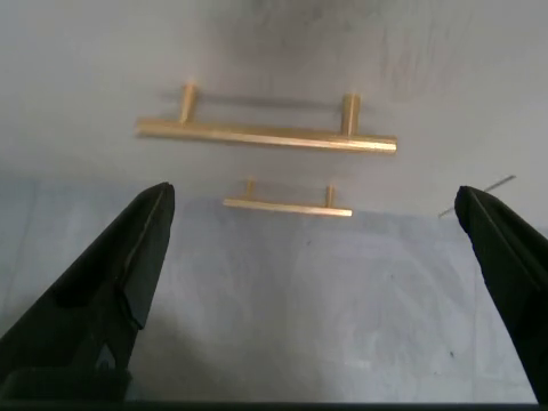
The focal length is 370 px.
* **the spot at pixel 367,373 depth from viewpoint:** 56 cm
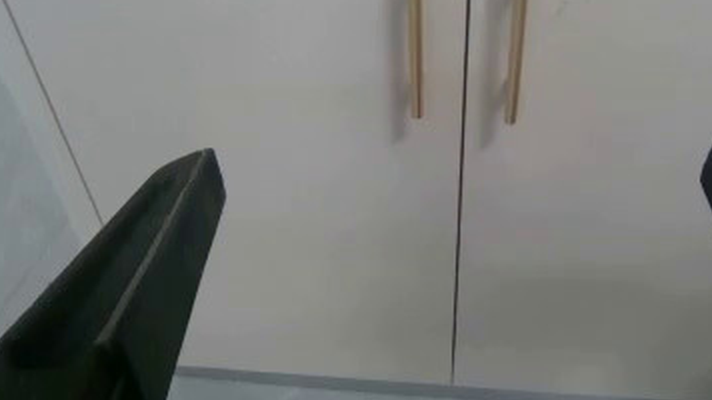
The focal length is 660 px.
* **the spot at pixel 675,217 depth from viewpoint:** 60 cm
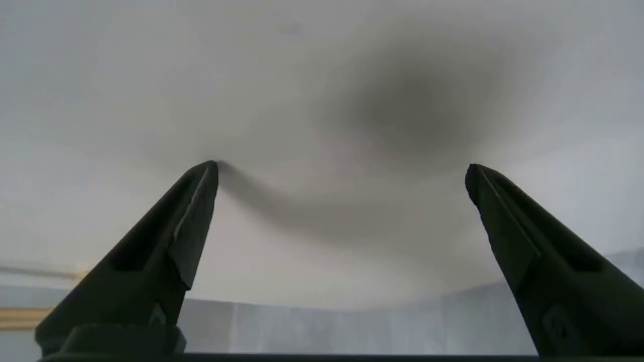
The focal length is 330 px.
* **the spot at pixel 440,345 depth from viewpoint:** 60 cm
